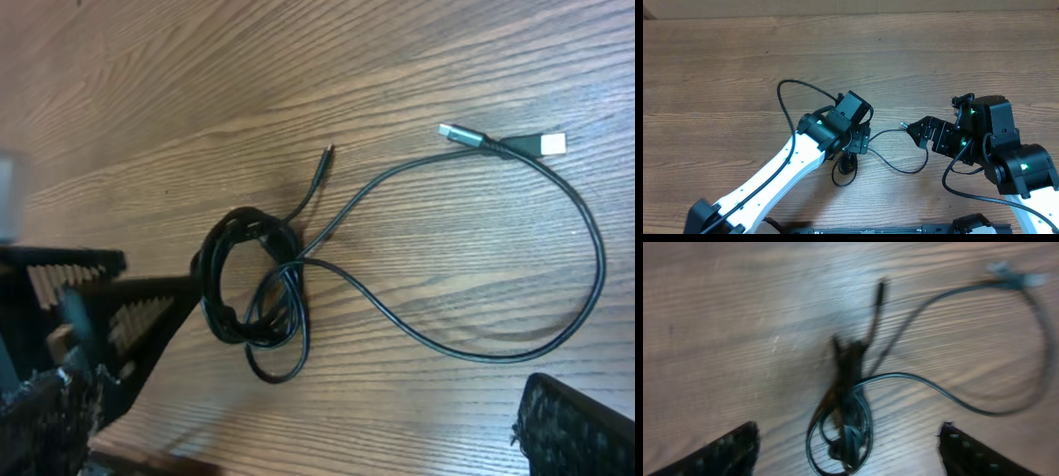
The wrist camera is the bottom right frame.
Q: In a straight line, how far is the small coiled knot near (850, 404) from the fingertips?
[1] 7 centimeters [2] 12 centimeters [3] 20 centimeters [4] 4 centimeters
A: [2]
